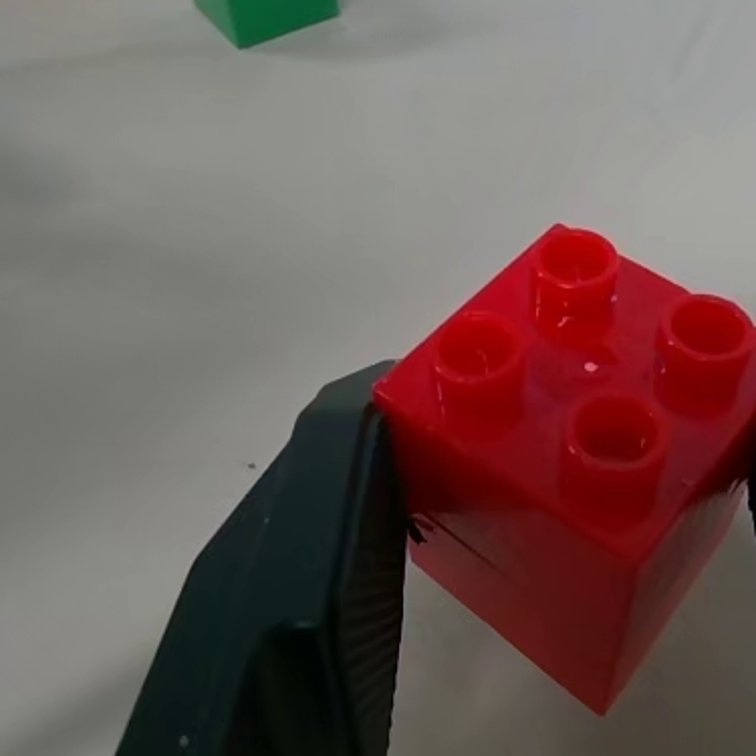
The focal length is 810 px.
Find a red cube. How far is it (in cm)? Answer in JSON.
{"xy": [577, 420], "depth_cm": 7.2}
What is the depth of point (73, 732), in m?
0.102
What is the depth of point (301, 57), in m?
0.212
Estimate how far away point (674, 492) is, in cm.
7.2
